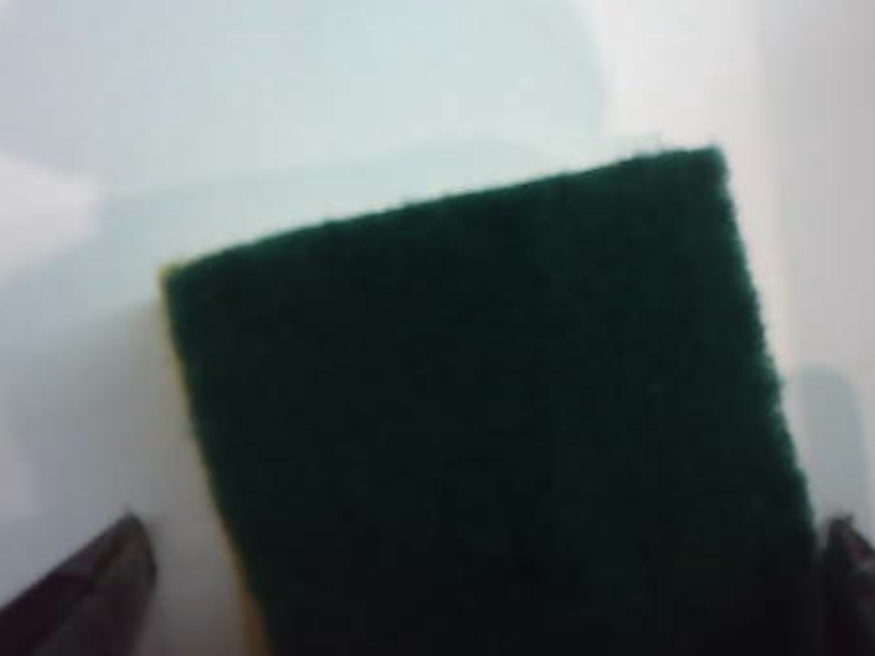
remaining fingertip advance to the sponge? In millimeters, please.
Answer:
6 mm.
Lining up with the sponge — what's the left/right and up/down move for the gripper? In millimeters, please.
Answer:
1 mm to the right, 15 mm up.
